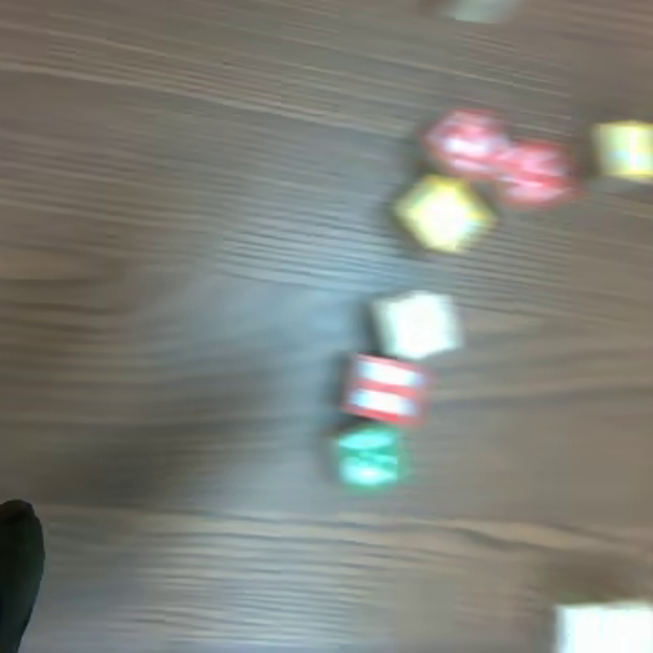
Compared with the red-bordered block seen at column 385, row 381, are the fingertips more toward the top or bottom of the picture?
bottom
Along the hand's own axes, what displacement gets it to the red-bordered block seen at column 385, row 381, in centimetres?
right: 2.2; down: 8.2; forward: 18.3
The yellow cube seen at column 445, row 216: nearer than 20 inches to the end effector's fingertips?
yes
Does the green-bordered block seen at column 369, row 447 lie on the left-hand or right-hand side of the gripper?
right
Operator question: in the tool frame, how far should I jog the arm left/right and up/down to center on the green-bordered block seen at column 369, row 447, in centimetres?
right: 1.4; down: 11.1
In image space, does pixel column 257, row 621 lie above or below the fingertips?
below
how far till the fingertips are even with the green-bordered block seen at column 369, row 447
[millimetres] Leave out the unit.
167
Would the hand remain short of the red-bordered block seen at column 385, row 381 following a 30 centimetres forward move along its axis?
no
